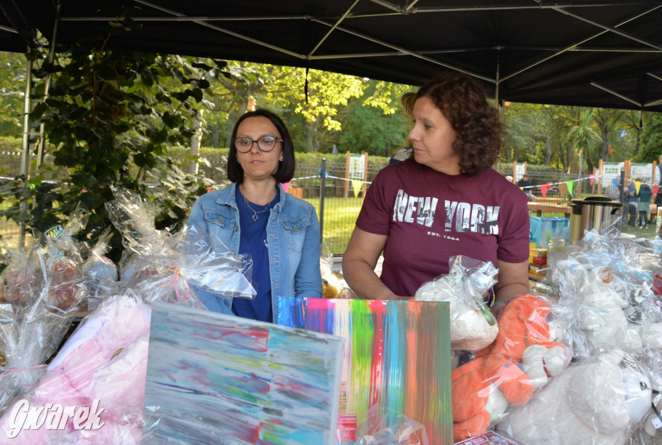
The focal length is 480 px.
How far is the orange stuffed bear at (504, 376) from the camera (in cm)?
102.5
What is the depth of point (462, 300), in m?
1.094
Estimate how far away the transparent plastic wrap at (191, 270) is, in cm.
136.4
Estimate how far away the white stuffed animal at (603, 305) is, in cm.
118.2
